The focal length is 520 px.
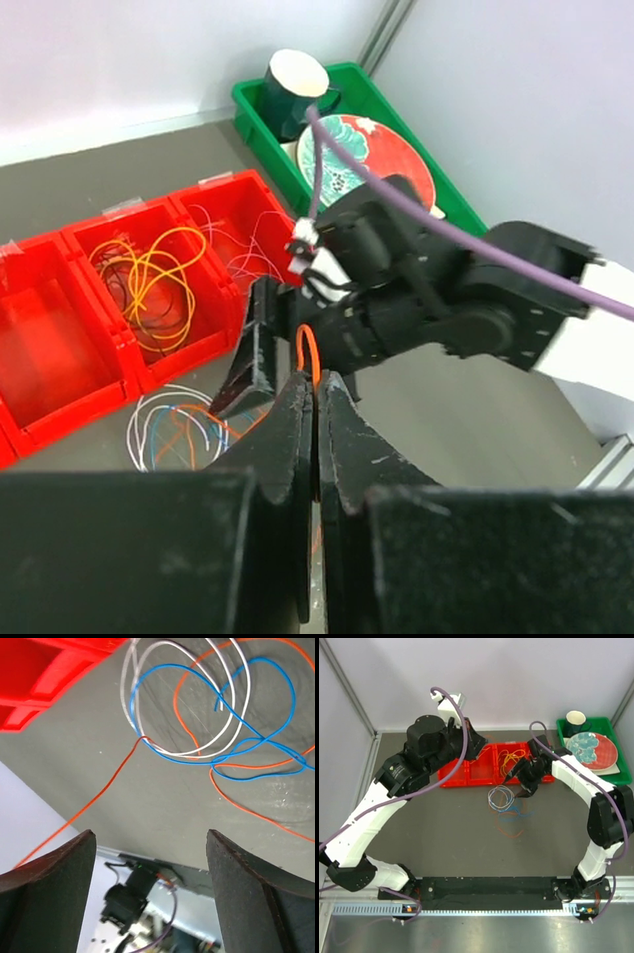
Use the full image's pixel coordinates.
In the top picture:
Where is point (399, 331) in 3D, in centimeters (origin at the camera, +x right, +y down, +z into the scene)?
(5.7, 1.0, 35.9)

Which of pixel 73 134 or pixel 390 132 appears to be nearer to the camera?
pixel 73 134

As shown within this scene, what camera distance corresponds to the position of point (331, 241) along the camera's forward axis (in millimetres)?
340

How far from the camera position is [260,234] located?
2.167 feet

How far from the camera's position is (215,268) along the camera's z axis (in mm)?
558

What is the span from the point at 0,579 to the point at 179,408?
1.804 feet

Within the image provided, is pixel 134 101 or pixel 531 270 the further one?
pixel 134 101

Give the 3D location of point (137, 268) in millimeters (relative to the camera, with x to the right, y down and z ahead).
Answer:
(-193, -51, 549)

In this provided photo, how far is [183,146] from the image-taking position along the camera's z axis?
0.716 metres

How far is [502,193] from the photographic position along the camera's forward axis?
0.797 metres

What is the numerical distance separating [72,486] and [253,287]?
15.61 inches

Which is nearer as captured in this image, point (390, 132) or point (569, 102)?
point (569, 102)

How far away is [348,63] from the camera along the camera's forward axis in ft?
2.745

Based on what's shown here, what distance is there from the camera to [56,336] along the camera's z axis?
1.771 ft

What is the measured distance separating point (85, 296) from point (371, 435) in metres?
0.466

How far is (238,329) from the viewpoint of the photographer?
1.878 ft

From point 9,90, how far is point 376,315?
49.8 centimetres
